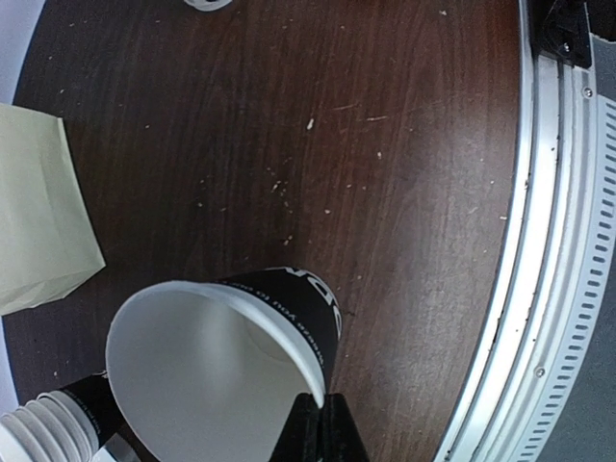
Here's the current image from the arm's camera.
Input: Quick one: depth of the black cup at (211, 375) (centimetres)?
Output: 14.9 centimetres.
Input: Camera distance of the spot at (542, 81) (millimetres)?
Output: 226 millimetres.
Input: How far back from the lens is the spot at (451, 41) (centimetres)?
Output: 23.8 centimetres.
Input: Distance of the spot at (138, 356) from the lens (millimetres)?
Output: 112 millimetres.
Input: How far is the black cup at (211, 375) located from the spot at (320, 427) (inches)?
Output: 3.6 inches.
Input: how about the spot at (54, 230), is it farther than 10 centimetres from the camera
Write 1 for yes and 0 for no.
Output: 1
